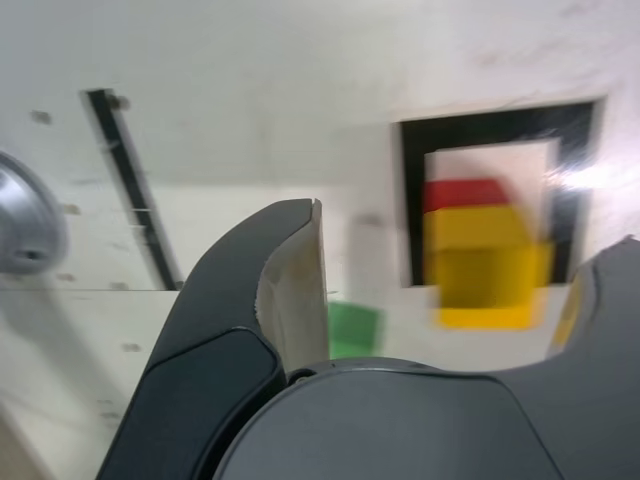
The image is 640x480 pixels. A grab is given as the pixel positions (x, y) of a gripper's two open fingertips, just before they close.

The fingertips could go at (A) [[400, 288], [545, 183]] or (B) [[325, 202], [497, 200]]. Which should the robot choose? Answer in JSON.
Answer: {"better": "A", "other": "finger_hits_object"}

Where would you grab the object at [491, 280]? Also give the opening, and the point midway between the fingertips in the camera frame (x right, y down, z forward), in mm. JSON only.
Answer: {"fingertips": [[408, 253], [551, 252]], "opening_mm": 64, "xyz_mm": [76, 6, 185]}

